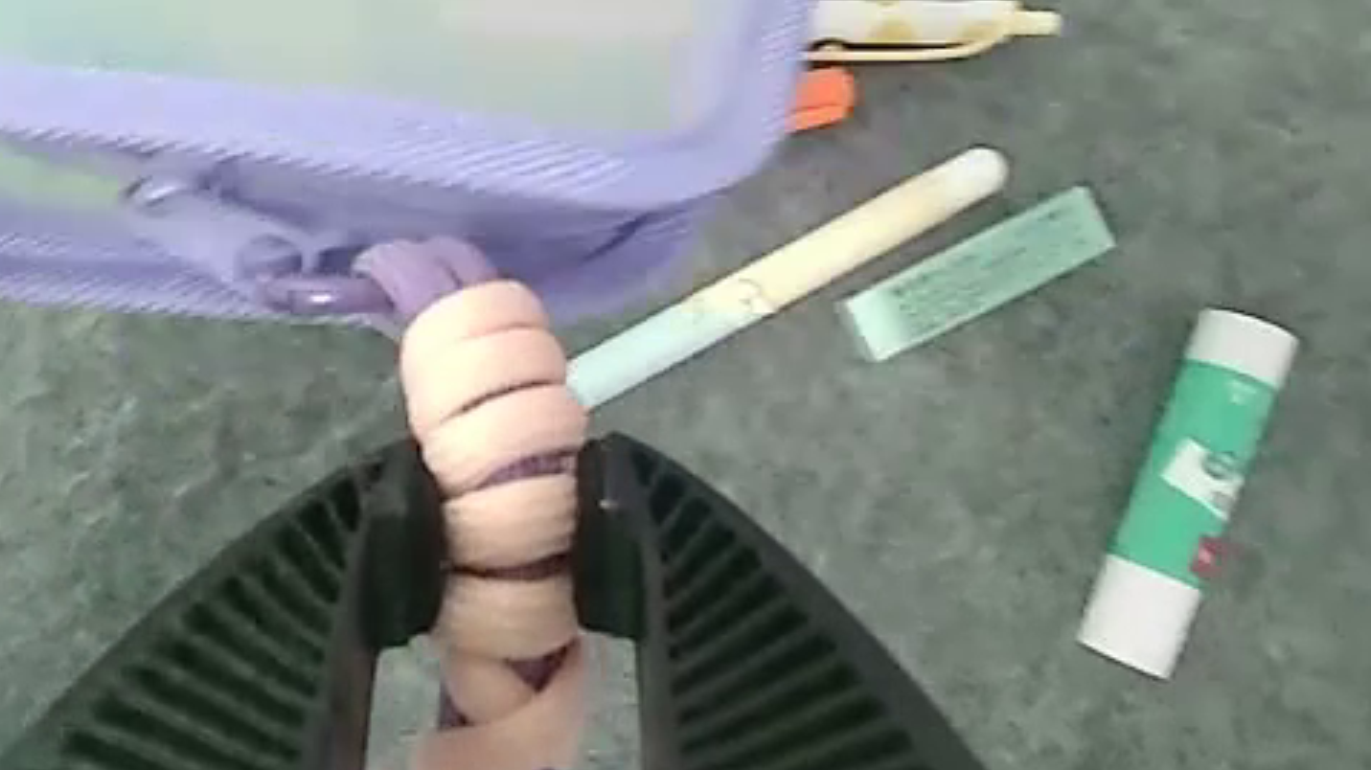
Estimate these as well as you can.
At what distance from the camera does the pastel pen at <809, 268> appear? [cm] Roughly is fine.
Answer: 31
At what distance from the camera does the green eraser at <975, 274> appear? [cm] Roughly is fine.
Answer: 31
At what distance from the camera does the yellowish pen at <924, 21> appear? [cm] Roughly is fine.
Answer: 31
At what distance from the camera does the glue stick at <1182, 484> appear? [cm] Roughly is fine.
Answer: 29
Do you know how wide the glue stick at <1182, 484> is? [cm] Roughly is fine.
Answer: 2
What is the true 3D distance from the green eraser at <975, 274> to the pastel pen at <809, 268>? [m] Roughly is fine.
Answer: 0.04
